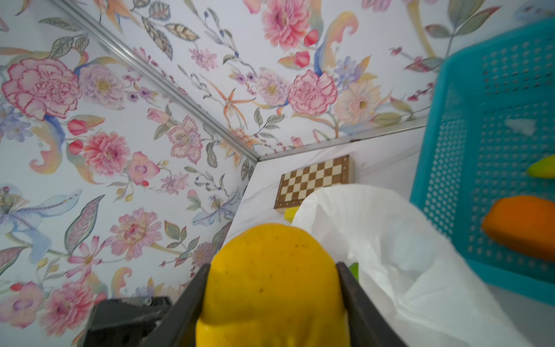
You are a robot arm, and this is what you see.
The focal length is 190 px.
<question>Is pixel [89, 274] nearer to the point the photo was taken from than pixel [445, 308]? Yes or no?</question>
<answer>no</answer>
<question>Is pixel [77, 295] nearer to the point the photo was taken from than pixel [454, 278]? Yes or no?</question>
<answer>no</answer>
<question>Is pixel [164, 286] nearer to the point the photo was taken from than pixel [229, 51]? Yes or no?</question>
<answer>no</answer>
<question>How far is pixel [229, 51] from pixel [237, 309]?</question>
<answer>approx. 58.0 cm</answer>
<question>how far is it pixel [445, 308] to pixel [89, 274]</question>
<answer>approx. 80.4 cm</answer>
<question>What is the true 3D distance from pixel [454, 278] to pixel [77, 295]?</question>
<answer>approx. 83.2 cm</answer>
